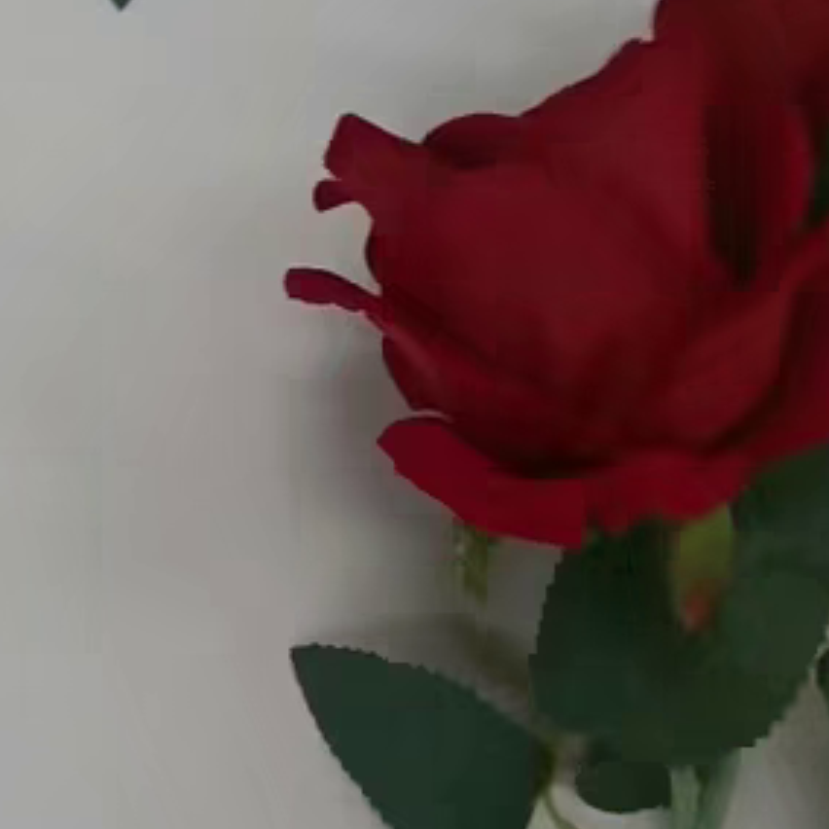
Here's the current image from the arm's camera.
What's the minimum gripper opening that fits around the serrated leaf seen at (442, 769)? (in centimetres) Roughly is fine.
I'd put it at 3 cm.
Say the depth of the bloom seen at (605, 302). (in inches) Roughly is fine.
It's about 6 in away.
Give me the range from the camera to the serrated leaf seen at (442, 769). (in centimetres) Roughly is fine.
About 21 cm from the camera.
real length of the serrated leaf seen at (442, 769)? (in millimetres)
I make the serrated leaf seen at (442, 769) about 53 mm.
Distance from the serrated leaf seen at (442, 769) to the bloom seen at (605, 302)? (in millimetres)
~103 mm
